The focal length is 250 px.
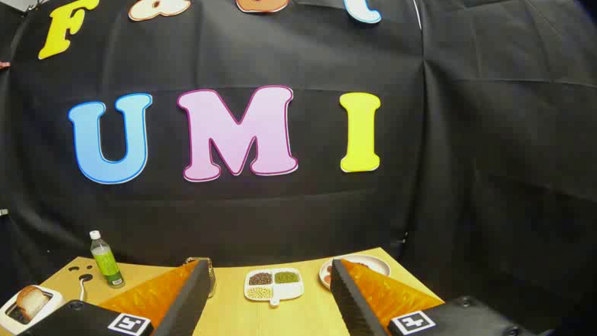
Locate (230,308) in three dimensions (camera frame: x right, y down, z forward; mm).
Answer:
(-161, 412, 525)

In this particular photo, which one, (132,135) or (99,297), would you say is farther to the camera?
(132,135)

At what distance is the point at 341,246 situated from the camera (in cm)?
89.4

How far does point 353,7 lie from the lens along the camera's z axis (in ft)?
2.57

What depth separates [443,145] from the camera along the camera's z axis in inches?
33.79

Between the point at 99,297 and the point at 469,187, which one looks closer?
the point at 99,297

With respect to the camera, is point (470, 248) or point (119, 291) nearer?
point (119, 291)

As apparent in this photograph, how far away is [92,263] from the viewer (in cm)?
62.7

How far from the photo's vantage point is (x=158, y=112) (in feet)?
2.23

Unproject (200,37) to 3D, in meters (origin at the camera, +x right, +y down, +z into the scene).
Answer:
(-0.311, -0.488, 0.669)

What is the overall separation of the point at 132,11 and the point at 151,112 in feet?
1.60

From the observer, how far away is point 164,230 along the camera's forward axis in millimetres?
734

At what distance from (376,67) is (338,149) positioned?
15.24 inches

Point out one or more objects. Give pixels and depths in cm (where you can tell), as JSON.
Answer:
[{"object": "light wooden table", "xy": [268, 335], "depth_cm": 42.7}, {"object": "white cap", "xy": [96, 236], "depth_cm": 50.2}, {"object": "round white plate", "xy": [375, 265]}]

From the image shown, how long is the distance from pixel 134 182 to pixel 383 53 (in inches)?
41.06

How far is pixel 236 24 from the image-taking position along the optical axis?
69.1 centimetres

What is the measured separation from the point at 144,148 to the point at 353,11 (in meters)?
0.96

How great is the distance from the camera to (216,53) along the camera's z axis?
27.28 inches
